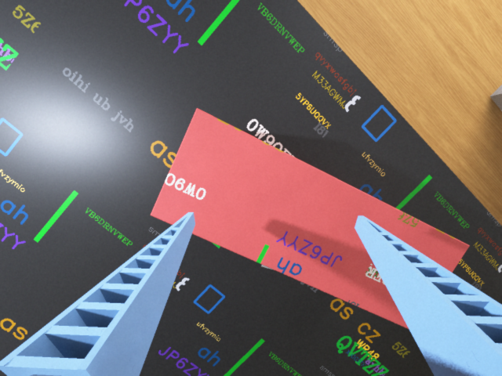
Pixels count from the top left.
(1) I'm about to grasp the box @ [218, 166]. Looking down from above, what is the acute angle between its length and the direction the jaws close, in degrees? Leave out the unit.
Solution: 25
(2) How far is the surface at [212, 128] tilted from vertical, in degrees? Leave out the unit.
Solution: 90
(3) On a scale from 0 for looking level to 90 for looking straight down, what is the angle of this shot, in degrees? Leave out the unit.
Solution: 82
